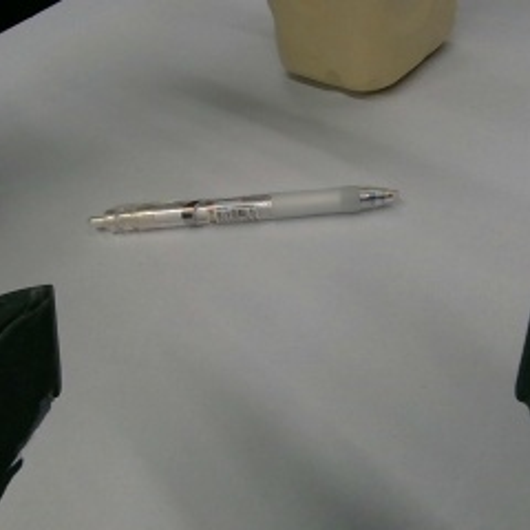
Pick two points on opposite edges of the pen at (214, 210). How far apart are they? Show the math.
Actual size: about 14.6 cm
Opposite edges: (91, 221), (397, 196)
Size in pixels = sqrt((397 - 91)^2 + (221 - 196)^2) = 307 px
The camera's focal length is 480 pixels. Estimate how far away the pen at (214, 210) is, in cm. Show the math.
Distance = focal length * actual size / size in pixels = 480 * 14.6 / 307 = 22.8 cm
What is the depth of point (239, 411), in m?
0.164
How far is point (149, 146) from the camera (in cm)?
28.4
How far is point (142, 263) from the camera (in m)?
0.223
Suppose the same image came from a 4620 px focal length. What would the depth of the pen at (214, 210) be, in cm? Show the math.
Distance = focal length * actual size / size in pixels = 4620 * 14.6 / 307 = 219.7 cm
